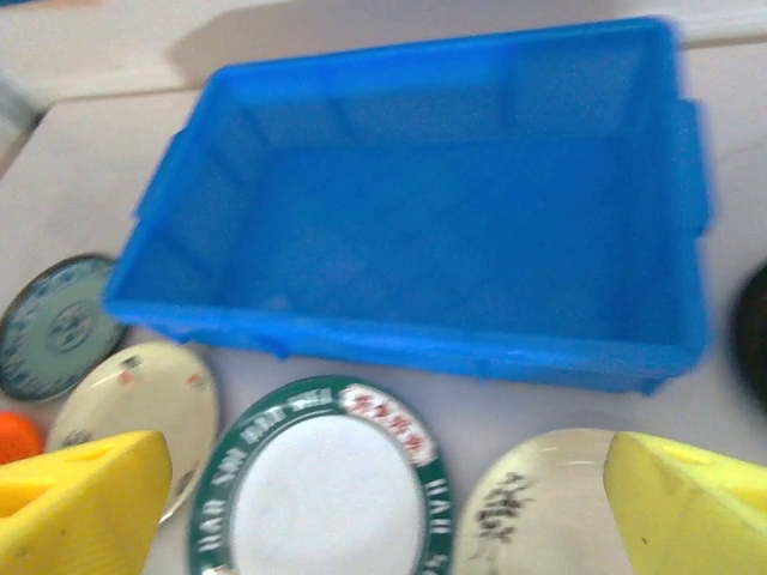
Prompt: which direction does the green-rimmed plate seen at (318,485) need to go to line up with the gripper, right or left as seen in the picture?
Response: Right.

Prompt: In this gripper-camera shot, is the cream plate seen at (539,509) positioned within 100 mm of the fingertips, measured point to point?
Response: No.

